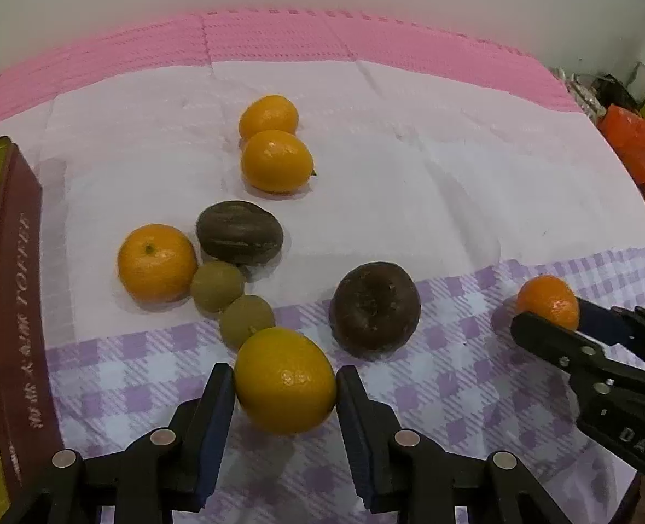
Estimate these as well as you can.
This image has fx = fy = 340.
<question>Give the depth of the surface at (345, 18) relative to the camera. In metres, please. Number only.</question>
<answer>0.359</answer>
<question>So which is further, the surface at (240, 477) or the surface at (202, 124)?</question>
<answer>surface at (202, 124)</answer>
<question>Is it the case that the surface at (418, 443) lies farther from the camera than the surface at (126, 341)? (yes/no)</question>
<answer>No.</answer>
